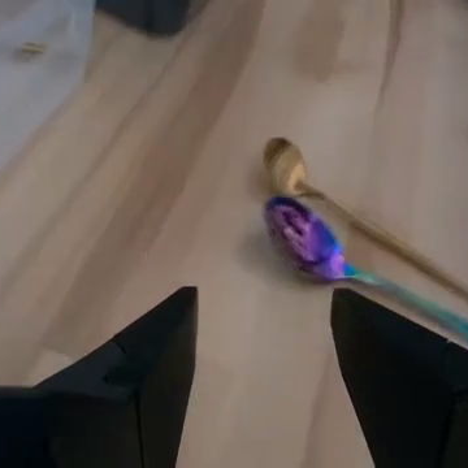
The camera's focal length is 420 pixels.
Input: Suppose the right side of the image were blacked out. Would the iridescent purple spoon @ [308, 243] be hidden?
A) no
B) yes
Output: B) yes
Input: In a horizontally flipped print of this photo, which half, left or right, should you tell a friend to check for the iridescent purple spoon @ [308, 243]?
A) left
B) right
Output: A) left
